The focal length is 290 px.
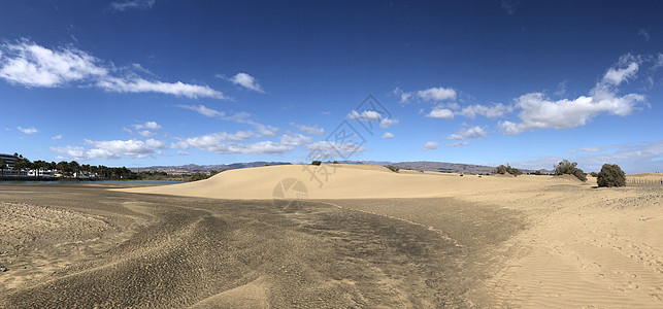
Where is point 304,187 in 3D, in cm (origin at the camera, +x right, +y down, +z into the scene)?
(-336, 420, 3591)

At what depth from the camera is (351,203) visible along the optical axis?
2309cm

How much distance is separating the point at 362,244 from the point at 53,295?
7238 millimetres

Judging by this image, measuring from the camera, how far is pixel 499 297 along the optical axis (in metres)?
5.04

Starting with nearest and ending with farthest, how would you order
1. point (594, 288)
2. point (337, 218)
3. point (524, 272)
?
1. point (594, 288)
2. point (524, 272)
3. point (337, 218)

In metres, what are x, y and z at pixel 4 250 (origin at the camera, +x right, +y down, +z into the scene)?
(-7.89, 2.33, 6.91)

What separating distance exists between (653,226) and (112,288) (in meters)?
13.8

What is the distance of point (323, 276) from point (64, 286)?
479cm

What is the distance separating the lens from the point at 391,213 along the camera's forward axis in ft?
55.3

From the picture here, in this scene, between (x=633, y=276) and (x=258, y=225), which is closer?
(x=633, y=276)

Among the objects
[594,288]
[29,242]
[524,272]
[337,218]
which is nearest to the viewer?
[594,288]

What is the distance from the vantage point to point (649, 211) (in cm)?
1028

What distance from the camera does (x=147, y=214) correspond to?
14445 mm

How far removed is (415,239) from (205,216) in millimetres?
10415

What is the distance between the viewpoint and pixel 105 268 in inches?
249

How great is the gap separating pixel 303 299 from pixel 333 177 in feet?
113

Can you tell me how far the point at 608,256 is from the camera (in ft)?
21.4

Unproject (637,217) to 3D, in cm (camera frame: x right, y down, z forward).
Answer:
(1039, 215, 972)

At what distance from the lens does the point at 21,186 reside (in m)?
37.9

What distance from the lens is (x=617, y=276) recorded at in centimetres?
543

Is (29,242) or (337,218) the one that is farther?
(337,218)

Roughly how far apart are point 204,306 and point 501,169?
6752cm

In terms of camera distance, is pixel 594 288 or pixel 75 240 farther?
pixel 75 240
